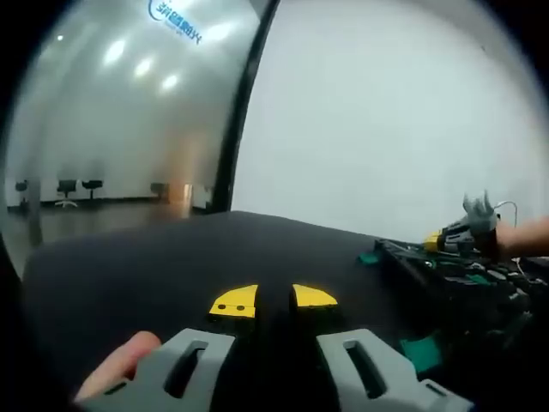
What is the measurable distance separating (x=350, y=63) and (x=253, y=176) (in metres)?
0.632

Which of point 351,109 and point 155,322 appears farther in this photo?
point 351,109

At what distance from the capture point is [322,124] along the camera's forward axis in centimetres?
59.4

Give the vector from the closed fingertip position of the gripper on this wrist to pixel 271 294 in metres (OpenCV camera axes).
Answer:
(-0.004, 0.032, 0.030)

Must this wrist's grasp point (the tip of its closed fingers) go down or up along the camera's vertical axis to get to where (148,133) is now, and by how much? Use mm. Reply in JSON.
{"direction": "up", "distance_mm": 221}

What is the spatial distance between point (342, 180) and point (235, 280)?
522mm

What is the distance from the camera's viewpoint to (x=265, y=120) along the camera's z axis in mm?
647

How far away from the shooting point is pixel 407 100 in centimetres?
49.0

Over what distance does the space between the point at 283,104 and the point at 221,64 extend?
0.286 meters

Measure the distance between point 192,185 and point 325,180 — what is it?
1.452 feet

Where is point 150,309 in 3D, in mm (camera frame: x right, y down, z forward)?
(-93, 75, 91)

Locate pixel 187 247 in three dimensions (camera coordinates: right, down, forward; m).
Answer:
(-0.130, 0.060, 0.232)

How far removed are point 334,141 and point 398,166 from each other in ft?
0.829

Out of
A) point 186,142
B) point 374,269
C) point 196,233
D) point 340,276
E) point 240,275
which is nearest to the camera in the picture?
point 240,275

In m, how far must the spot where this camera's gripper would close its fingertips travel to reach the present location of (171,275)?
0.109

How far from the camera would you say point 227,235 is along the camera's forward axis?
1.083ft

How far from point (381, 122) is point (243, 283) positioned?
67.1cm

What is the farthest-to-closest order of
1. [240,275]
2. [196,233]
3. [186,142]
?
[186,142], [196,233], [240,275]

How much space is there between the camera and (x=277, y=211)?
658 mm

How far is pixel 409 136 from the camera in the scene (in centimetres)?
50.7

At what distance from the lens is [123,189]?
11.56 inches

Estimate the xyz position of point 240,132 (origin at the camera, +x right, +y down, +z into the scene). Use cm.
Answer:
(-14.8, -28.6, 66.3)

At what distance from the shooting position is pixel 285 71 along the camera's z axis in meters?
0.611

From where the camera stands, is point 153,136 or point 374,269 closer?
point 374,269

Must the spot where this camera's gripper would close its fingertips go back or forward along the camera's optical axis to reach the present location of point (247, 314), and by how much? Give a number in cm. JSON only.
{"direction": "back", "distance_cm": 4.9}

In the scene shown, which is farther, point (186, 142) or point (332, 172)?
point (332, 172)

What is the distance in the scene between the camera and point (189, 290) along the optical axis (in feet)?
0.443
